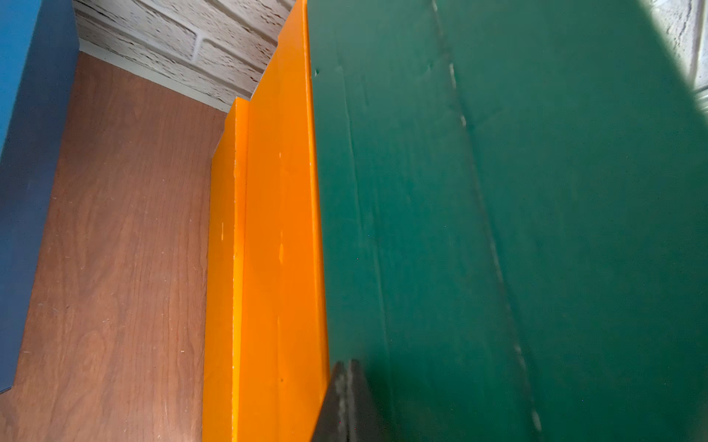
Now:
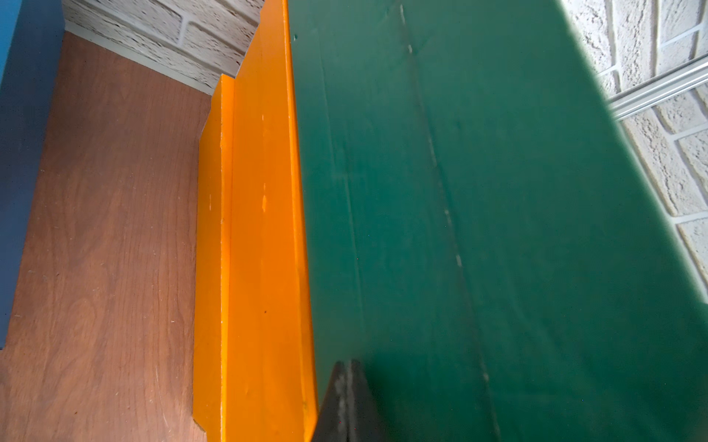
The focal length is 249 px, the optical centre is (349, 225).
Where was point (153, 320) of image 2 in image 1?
[163, 351]
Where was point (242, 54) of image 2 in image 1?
[257, 72]
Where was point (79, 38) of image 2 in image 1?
[93, 58]
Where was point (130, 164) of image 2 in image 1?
[142, 187]
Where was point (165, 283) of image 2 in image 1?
[175, 311]
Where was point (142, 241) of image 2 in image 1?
[153, 267]
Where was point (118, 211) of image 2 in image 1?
[129, 238]
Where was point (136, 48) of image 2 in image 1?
[150, 65]
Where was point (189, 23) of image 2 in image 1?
[203, 40]
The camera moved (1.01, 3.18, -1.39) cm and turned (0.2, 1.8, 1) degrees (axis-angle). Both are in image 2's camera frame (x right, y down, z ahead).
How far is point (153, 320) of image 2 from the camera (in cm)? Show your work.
In image 1: (163, 351)
Lens distortion: small, but non-square pixels can throw off triangulation
Estimated depth ≈ 26.5 cm
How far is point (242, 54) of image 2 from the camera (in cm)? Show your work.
In image 1: (257, 72)
Lens distortion: small, but non-square pixels can throw off triangulation
Estimated depth ≈ 36.8 cm
